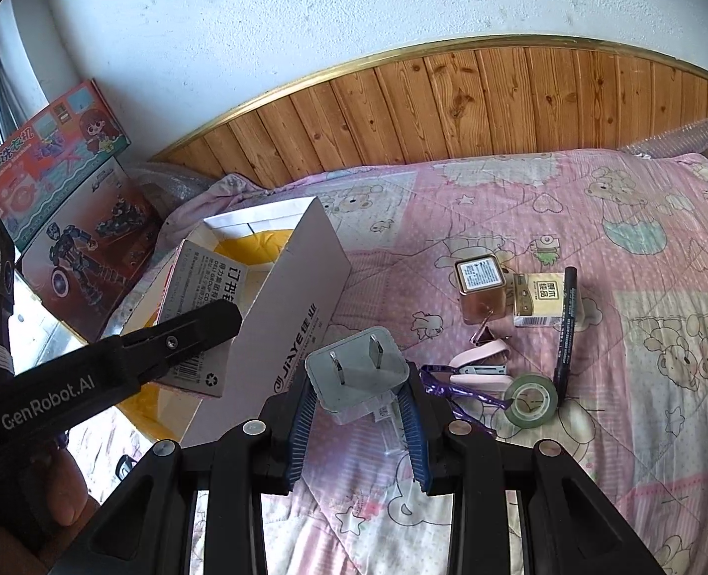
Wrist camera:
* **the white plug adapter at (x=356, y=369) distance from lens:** 10.4 centimeters
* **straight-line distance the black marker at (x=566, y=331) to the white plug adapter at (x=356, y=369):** 22.6 centimeters
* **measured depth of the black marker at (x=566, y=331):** 22.5 centimeters
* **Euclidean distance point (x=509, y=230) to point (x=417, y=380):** 34.2 centimeters
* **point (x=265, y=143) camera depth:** 62.8 centimeters
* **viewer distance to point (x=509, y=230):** 36.8 centimeters
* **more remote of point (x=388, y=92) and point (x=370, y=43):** Point (x=388, y=92)
